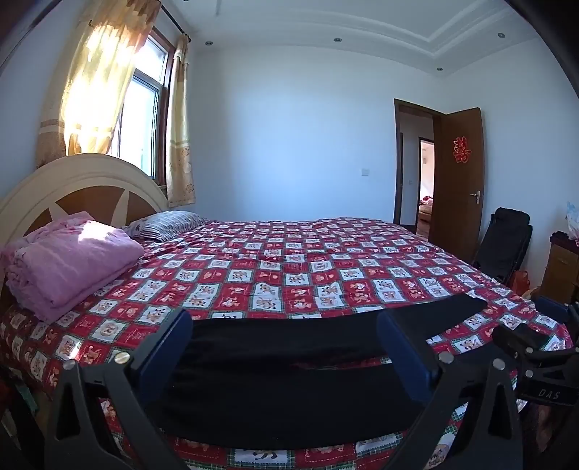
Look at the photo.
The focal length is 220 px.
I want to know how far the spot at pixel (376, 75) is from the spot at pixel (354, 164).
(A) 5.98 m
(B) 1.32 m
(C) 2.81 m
B
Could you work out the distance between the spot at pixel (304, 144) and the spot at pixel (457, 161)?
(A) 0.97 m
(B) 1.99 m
B
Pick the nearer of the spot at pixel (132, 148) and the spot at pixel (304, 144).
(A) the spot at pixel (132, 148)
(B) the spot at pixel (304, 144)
A
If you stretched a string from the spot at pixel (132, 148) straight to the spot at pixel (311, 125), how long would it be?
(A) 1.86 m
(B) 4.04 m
A
